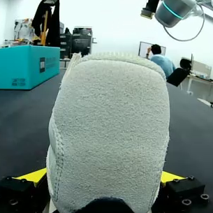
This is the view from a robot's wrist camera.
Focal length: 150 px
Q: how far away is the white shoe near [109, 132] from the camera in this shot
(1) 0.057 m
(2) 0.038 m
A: 1
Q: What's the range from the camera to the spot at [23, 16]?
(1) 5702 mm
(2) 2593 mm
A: 2
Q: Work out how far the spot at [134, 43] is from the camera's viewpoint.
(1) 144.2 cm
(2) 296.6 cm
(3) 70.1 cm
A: 2
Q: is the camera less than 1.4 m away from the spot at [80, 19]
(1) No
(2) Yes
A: 1
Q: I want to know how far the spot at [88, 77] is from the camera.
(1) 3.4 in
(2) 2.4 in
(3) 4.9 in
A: 2
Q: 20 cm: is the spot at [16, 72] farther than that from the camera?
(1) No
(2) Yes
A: 2
